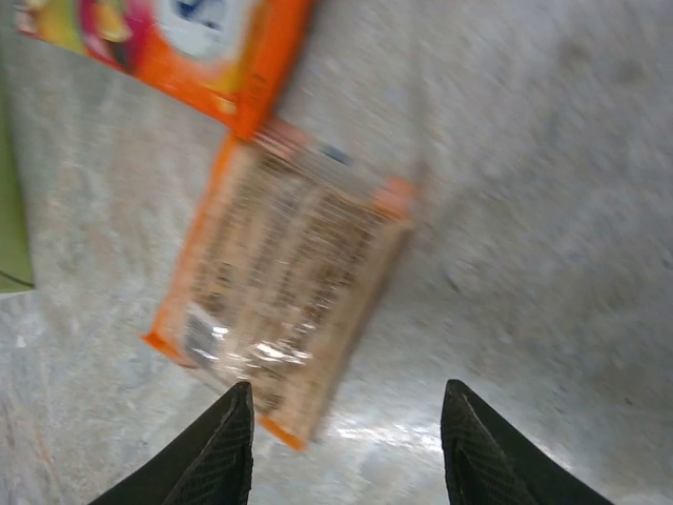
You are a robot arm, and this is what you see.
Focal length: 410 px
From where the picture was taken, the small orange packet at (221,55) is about 0.137 m away.
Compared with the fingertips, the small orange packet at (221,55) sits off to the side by 0.043 m to the left.
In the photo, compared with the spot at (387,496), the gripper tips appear higher.
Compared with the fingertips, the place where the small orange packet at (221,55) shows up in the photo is higher.
